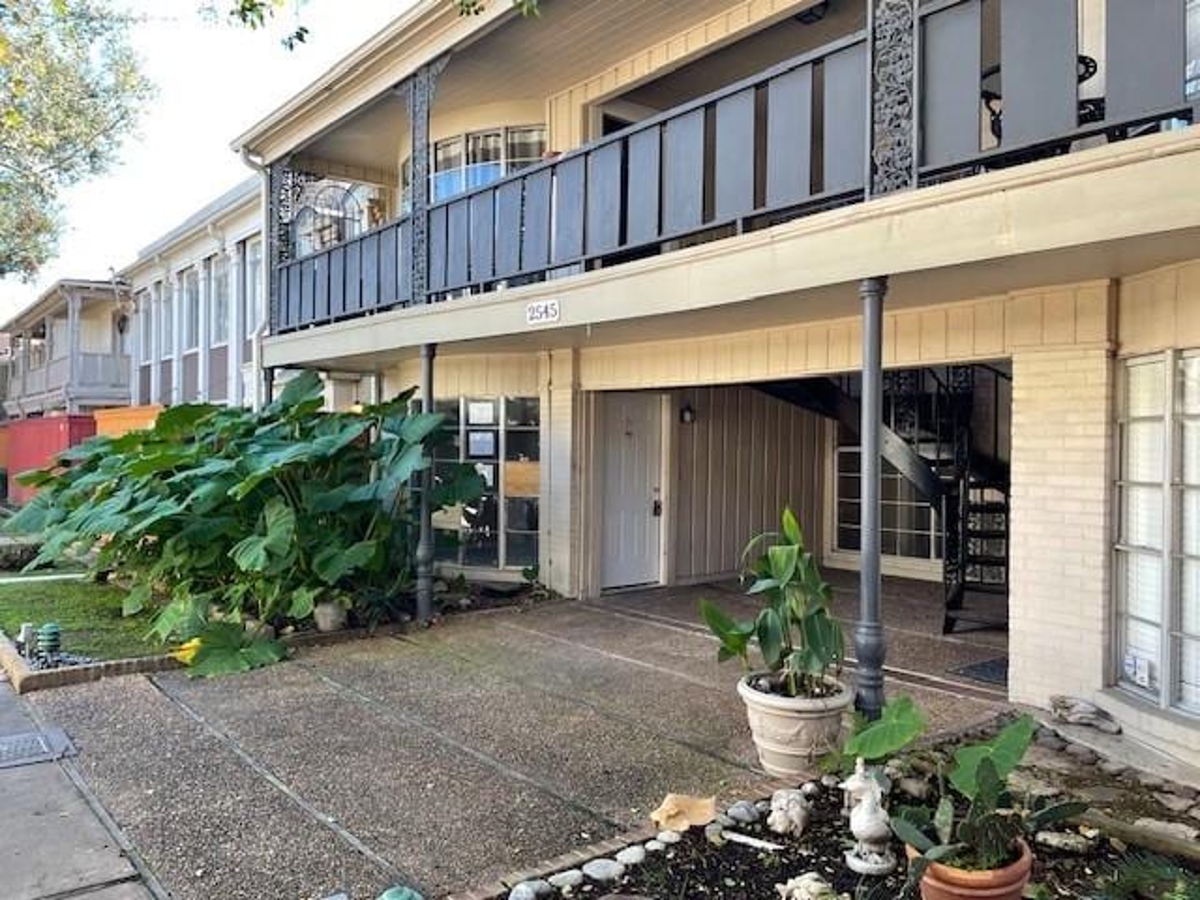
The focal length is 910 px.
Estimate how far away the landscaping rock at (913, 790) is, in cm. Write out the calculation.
Endpoints: (899, 785), (932, 792)
True span ≈ 15.9 cm
Apparent span = √((932 − 899)² + (792 − 785)²) = 34 px
Depth = focal length × true span ÷ apparent span = 910 × 15.9 ÷ 34 = 425.6 cm
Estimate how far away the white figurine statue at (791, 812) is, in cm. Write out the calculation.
Endpoints: (788, 788), (788, 835)
True span ≈ 21.0 cm
Apparent span = 835 − 788 = 47 px
Depth = focal length × true span ÷ apparent span = 910 × 21.0 ÷ 47 = 406.6 cm
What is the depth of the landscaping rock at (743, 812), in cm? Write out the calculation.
Endpoints: (725, 811), (762, 811)
True span ≈ 16.8 cm
Apparent span = 762 − 725 = 37 px
Depth = focal length × true span ÷ apparent span = 910 × 16.8 ÷ 37 = 413.2 cm
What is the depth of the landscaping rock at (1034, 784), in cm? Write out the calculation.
Endpoints: (1008, 781), (1061, 790)
True span ≈ 26.8 cm
Apparent span = √((1061 − 1008)² + (790 − 781)²) = 54 px
Depth = focal length × true span ÷ apparent span = 910 × 26.8 ÷ 54 = 451.6 cm
